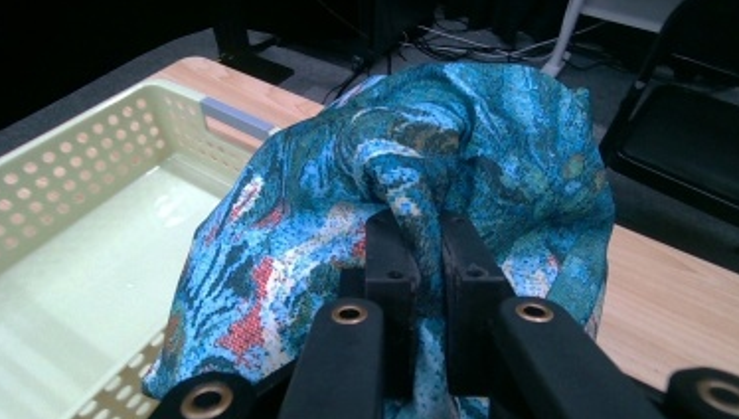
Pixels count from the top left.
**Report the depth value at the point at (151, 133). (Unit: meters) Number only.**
0.418

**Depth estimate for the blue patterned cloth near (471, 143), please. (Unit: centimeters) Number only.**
12.6

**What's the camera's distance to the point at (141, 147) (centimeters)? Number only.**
41.4

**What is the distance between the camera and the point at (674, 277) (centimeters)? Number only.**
36.9

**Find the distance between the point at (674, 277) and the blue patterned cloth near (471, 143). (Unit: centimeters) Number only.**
34.9

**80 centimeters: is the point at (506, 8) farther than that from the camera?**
yep

